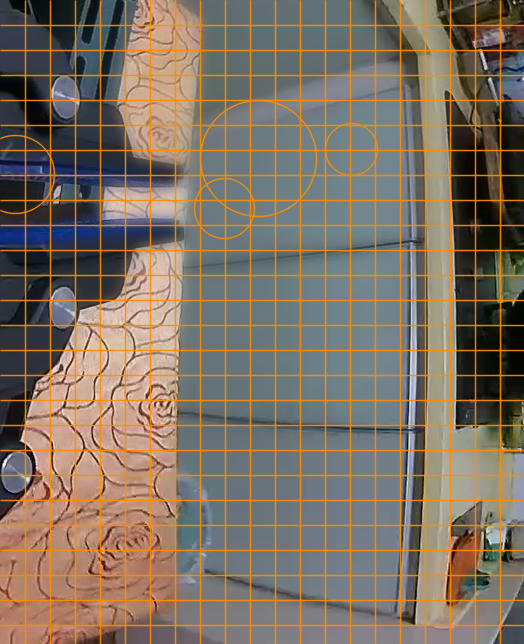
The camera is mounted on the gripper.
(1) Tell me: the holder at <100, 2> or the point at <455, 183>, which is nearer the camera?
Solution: The holder at <100, 2>
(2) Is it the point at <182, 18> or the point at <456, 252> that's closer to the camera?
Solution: The point at <182, 18>
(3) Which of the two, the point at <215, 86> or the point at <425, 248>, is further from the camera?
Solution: The point at <215, 86>
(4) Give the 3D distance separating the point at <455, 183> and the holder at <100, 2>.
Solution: Approximately 95.0 cm
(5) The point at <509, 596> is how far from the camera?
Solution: Approximately 94.0 cm
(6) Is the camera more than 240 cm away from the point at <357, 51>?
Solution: Nope
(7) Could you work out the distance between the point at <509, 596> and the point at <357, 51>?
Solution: Approximately 126.6 cm
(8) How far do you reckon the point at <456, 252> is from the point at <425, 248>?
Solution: Approximately 8.1 cm
